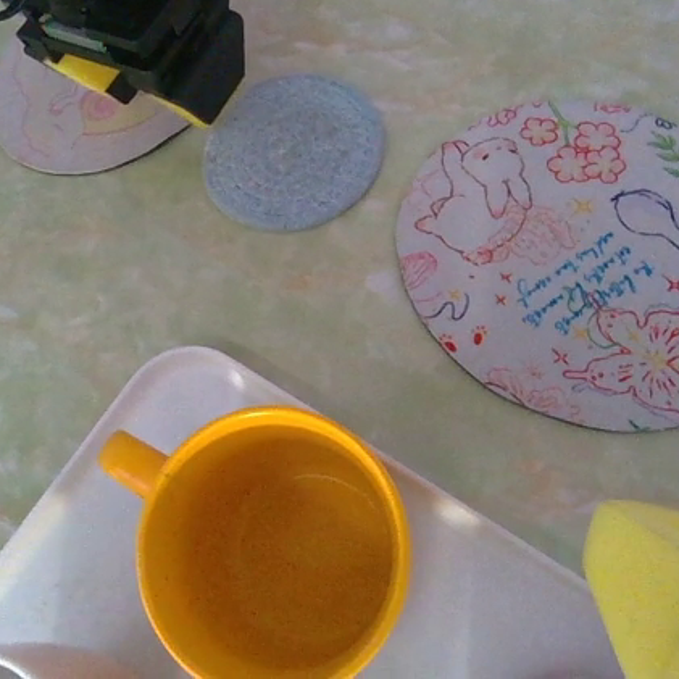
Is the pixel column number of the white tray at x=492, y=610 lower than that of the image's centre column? no
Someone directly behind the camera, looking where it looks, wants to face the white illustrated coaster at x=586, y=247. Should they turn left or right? right
